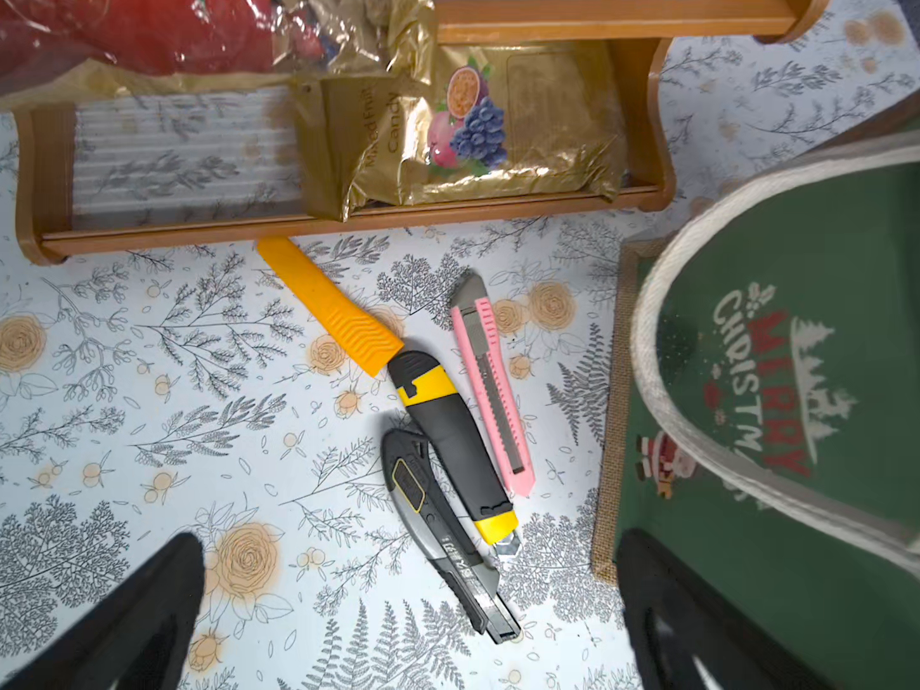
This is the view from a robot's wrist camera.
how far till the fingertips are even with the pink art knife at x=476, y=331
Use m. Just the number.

0.226

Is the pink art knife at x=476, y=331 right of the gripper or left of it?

right

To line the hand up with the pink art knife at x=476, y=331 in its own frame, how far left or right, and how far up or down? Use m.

right: 0.056, down: 0.078

